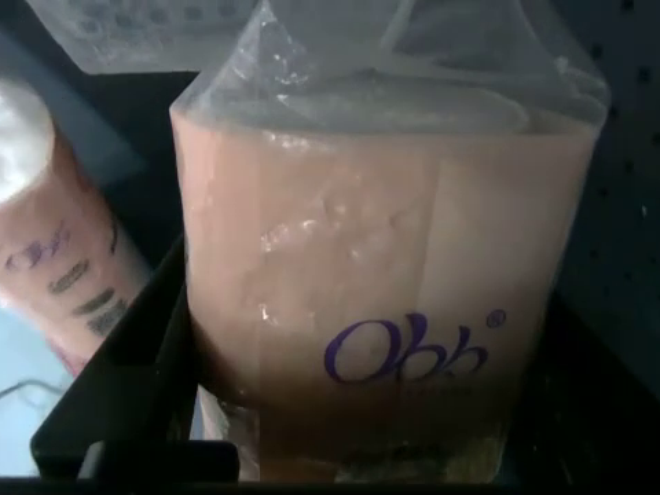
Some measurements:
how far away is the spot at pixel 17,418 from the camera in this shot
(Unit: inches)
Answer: 43.6
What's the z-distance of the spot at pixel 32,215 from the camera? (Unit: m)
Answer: 0.173
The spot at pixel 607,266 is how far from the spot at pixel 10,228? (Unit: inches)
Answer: 13.8
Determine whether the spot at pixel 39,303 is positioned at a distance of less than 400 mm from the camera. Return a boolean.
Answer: true
